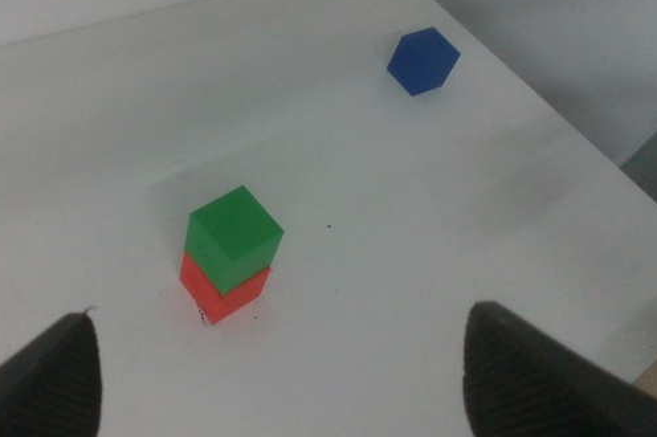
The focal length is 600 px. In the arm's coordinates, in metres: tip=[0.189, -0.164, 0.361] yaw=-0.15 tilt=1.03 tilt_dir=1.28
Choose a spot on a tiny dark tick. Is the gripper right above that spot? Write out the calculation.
Tiny dark tick: pixel (202, 317)
Where the gripper would land: below the image
Gap right in the image ≈ 0.016 m
Gap up in the image ≈ 0.170 m
Image right, in the arm's axes = (cos(yaw), sin(yaw)) = (cos(-0.15), sin(-0.15)) = (0.989, -0.149)
Image up, in the arm's axes = (-sin(yaw), cos(yaw)) = (0.149, 0.989)
Move = gap right * image right + gap up * image up = 0.016 * (0.989, -0.149) + 0.170 * (0.149, 0.989) = (0.041, 0.166) m
Target = tip + move = (0.189, -0.164) + (0.041, 0.166) = (0.230, 0.002) m
Distance to move = sqrt(0.041^2 + 0.166^2) = 0.171 m
Lined up (within 0.02 m)? 0.171 >= 0.02, so no
